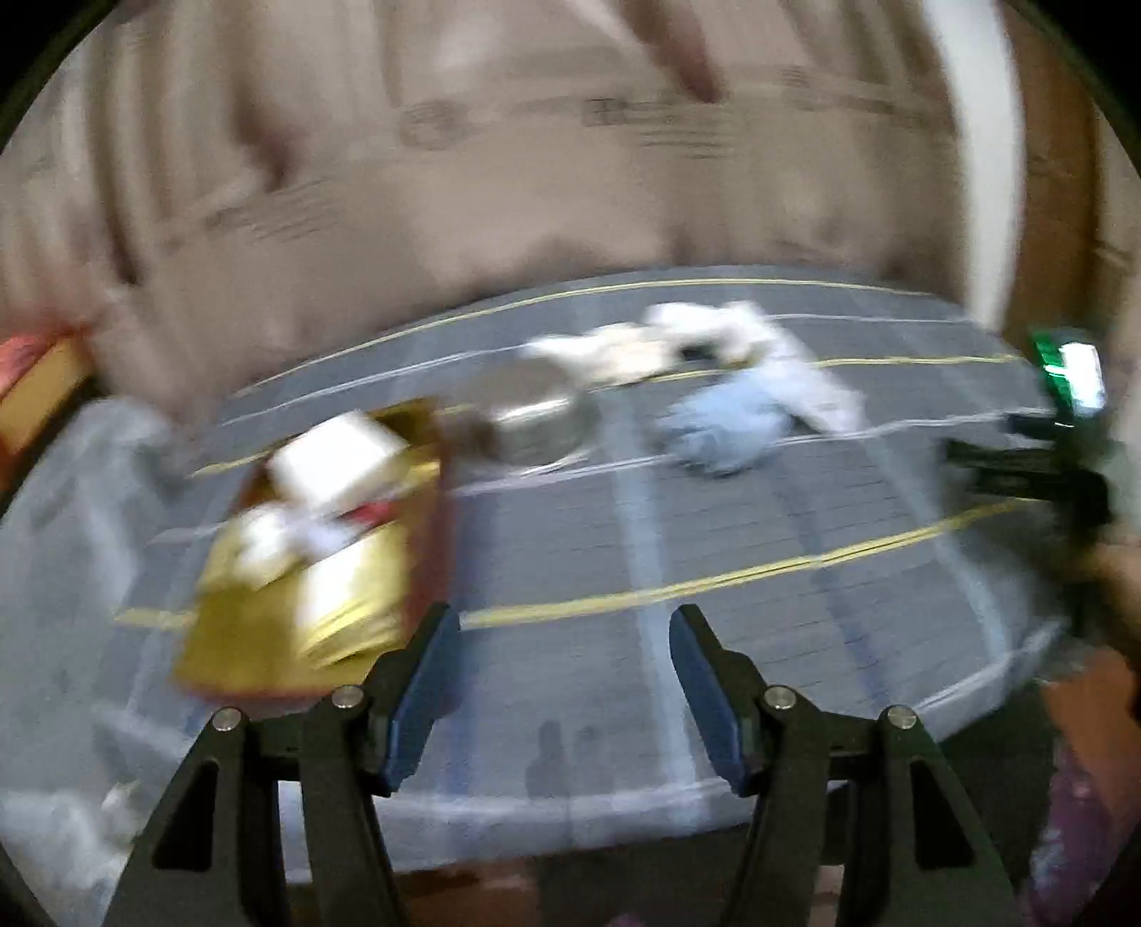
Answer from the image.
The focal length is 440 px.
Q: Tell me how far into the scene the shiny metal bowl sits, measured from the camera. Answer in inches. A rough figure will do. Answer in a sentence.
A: From where the picture was taken, the shiny metal bowl is about 13 in away.
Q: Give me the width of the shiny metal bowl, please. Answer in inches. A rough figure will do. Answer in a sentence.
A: The span of the shiny metal bowl from edge to edge is 4 in.
